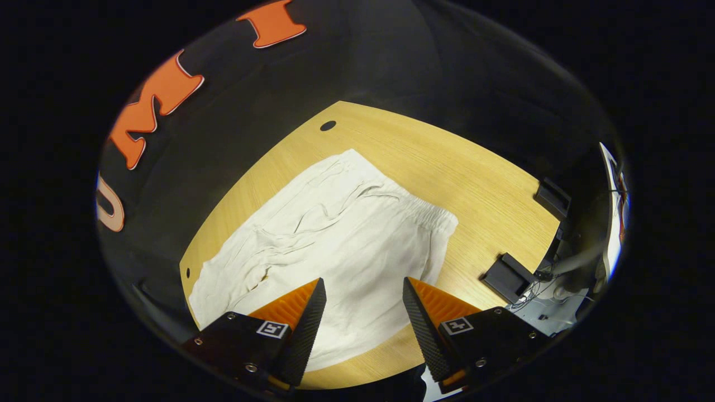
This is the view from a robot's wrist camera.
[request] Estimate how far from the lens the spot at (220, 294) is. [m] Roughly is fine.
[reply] Roughly 0.31 metres.
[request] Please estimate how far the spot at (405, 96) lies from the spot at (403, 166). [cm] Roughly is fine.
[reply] Looks like 50 centimetres.
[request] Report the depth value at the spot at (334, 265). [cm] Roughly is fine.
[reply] Close to 26 centimetres.
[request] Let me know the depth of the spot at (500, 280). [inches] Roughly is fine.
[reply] Its depth is about 7 inches.
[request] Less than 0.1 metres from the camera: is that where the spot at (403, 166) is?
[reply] nope
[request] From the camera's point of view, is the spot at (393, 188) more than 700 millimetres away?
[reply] nope
